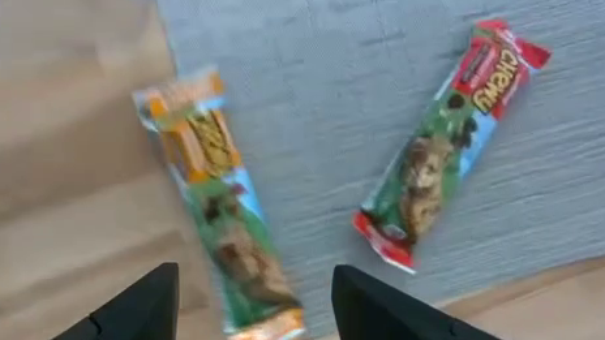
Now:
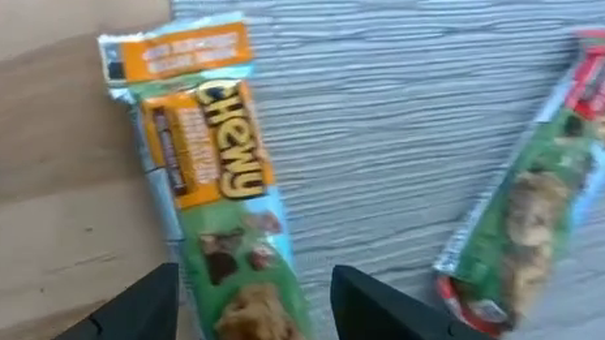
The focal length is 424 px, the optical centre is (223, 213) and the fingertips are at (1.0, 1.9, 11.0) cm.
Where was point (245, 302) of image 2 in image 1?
[227, 233]
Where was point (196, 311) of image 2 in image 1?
[200, 239]
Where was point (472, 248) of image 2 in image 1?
[381, 191]
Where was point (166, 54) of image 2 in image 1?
[172, 98]
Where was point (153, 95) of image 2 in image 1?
[165, 123]
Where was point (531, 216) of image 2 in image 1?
[425, 167]
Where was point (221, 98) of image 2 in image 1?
[203, 120]
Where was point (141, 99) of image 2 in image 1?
[159, 126]
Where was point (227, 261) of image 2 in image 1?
[215, 212]
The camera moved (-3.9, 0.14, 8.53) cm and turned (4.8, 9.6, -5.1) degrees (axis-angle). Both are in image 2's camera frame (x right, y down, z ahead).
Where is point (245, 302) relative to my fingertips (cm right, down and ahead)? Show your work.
Same point in image 1: (227, 233)
Lens distortion: small
Without the rotation = (227, 233) rotated by (-4.8, -9.6, 5.1) degrees = (152, 266)
Shift in x = 152 - 245 = -93 px
Pixels from centre = 152 - 223 = -71 px
Depth = (focal length × move right - pixels from centre × move ahead) / shift = (424 × (-3.9) - (-71) × 8.53) / (-93) = (-1653.6 - (-605.63)) / (-93) = -1047.97 / (-93) = 11.3 cm
Right of the camera = (x - centre x) × depth / focal length = (245 - 223) × 11.3 / 424 = 0.6 cm
Down from the camera = (y - centre y) × depth / focal length = (302 - 213) × 11.3 / 424 = 2.4 cm
From the fingertips = (right, down, depth) - fingertips = (0.6, 2.4, 11.3) - (1.0, 1.9, 11.0) = (-0.4, 0.5, 0.3) cm
If I closed now, would that point be between the fingertips? yes
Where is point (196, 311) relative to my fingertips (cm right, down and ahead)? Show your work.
Same point in image 1: (200, 239)
Lens distortion: small
Without the rotation = (200, 239) rotated by (-4.8, -9.6, 5.1) degrees = (123, 271)
Shift in x = 123 - 196 = -73 px
Pixels from centre = 123 - 223 = -100 px
Depth = (focal length × move right - pixels from centre × move ahead) / shift = (424 × (-3.9) - (-100) × 8.53) / (-73) = (-1653.6 - (-853)) / (-73) = -800.6 / (-73) = 11.0 cm
Right of the camera = (x - centre x) × depth / focal length = (196 - 223) × 11.0 / 424 = -0.7 cm
Down from the camera = (y - centre y) × depth / focal length = (311 - 213) × 11.0 / 424 = 2.5 cm
From the fingertips = (right, down, depth) - fingertips = (-0.7, 2.5, 11.0) - (1.0, 1.9, 11.0) = (-1.7, 0.6, 0.0) cm
If I closed now, would that point be between the fingertips? yes
